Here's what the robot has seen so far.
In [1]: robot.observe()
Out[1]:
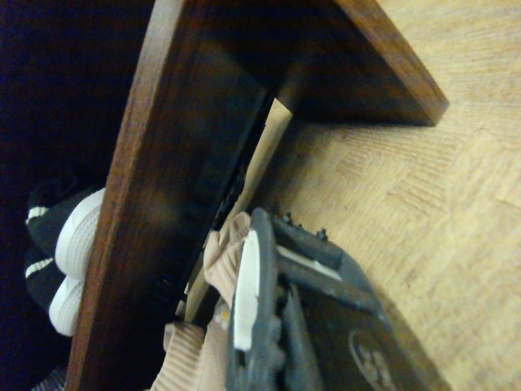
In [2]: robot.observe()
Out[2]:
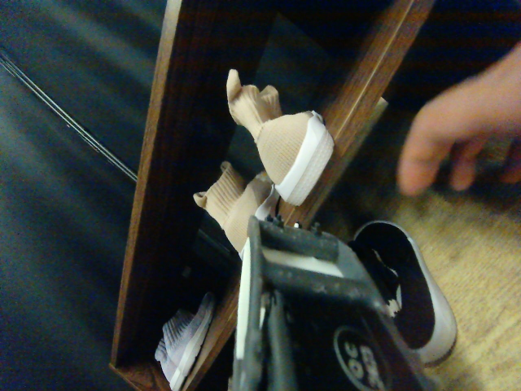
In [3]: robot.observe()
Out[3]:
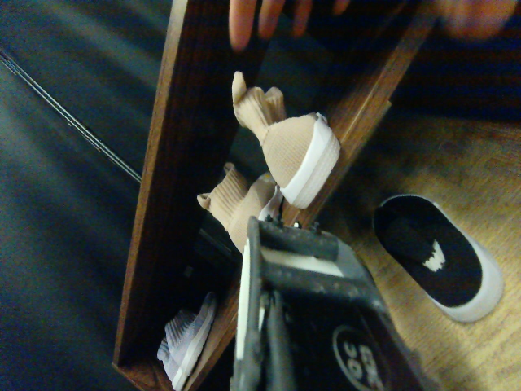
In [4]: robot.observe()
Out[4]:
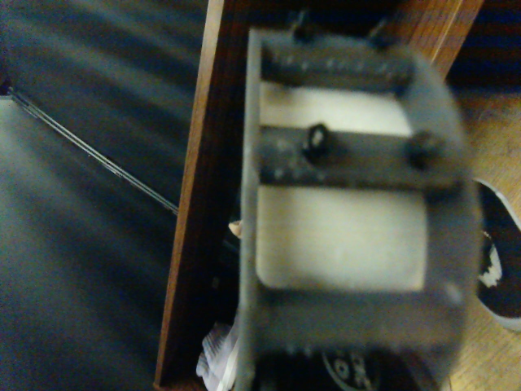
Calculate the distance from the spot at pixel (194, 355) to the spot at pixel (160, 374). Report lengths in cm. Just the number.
4.5
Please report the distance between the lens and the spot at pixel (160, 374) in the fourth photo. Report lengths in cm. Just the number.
29.5
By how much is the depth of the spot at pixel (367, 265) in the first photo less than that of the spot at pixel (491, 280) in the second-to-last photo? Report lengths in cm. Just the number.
2.6
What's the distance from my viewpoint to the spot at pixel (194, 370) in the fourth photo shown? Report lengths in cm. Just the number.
29.4
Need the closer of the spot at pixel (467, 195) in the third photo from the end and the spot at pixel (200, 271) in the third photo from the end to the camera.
spot at pixel (467, 195) in the third photo from the end
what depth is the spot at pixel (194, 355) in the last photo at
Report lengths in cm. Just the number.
30.5
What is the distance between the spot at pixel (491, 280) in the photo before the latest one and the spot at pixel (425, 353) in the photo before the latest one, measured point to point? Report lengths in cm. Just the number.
6.8
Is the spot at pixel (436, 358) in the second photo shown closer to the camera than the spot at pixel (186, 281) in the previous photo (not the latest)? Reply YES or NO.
YES
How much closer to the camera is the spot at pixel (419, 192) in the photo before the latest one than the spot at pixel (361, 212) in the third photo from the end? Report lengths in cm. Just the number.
7.5
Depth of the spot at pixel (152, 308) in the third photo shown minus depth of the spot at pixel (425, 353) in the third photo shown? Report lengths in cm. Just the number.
16.1
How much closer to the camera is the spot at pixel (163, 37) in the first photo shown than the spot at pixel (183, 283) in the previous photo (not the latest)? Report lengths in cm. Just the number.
27.7
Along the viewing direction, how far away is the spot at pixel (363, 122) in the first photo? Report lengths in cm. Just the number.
15.8
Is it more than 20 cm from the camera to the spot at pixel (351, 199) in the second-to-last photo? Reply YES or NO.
YES
